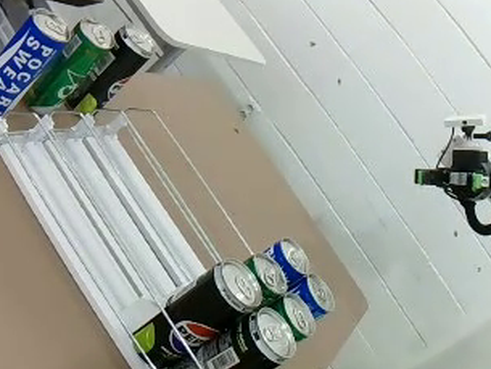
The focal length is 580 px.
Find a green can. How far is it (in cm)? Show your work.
Pixel: (288, 305)
Edge pixels: (280, 297), (311, 334)
Span in pixels = √((311 − 280)² + (334 − 297)²) = 48 px
Actual span ≈ 5.2 cm
Distance from the camera = focal length × actual span / span in pixels = 580 × 5.2 / 48 = 62.8 cm
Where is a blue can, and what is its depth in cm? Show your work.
Pixel: (288, 253)
Edge pixels: (277, 241), (303, 276)
Span in pixels = √((303 − 277)² + (276 − 241)²) = 44 px
Actual span ≈ 5.0 cm
Distance from the camera = focal length × actual span / span in pixels = 580 × 5.0 / 44 = 65.9 cm
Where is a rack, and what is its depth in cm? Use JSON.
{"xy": [124, 248], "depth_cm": 66.8}
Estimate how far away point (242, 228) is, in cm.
93.7
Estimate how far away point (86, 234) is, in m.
0.630
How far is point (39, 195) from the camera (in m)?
0.603
